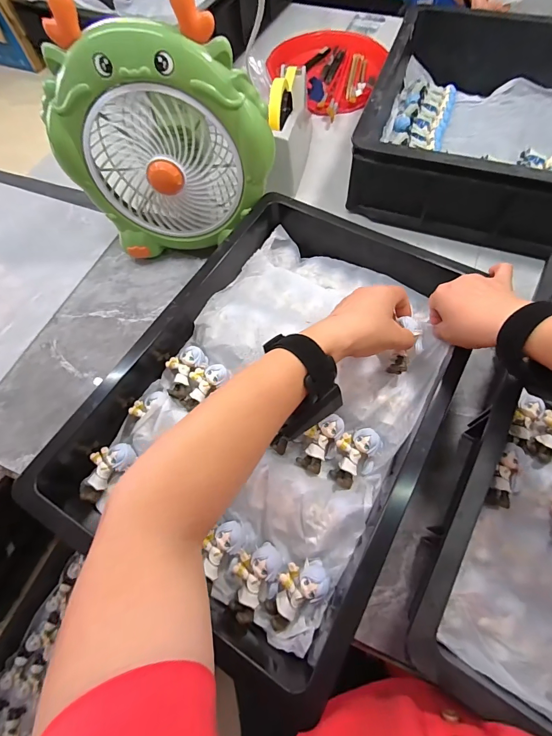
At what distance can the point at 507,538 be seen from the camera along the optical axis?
1.095 ft

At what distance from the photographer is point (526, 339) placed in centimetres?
26.9

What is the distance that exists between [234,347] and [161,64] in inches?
11.14

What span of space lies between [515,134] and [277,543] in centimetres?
74.3

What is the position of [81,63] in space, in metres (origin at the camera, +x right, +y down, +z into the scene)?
(-0.184, -0.289, 0.330)

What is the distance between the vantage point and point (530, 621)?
0.300 meters

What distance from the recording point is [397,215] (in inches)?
20.98

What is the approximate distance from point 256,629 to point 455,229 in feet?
1.863

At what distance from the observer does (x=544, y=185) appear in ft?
1.368

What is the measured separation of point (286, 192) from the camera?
1.780 ft

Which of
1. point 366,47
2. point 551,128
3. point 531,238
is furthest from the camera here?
point 366,47

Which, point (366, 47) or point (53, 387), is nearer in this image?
point (53, 387)

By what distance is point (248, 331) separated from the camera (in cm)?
40.7

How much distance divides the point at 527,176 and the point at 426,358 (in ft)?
0.869

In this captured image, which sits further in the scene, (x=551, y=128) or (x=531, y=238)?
(x=551, y=128)

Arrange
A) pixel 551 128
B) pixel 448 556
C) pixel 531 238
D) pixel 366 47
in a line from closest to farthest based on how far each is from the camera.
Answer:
pixel 448 556 → pixel 531 238 → pixel 551 128 → pixel 366 47

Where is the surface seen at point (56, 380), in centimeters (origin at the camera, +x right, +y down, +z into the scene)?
(-28.8, 1.6, 46.5)

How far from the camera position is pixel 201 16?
314 mm

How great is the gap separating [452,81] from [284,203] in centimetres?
49.5

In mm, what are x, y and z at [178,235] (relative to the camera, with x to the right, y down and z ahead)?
(-136, -186, 487)

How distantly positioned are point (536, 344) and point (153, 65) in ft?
1.387

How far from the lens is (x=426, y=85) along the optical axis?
0.628m

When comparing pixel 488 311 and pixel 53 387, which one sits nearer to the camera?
pixel 488 311
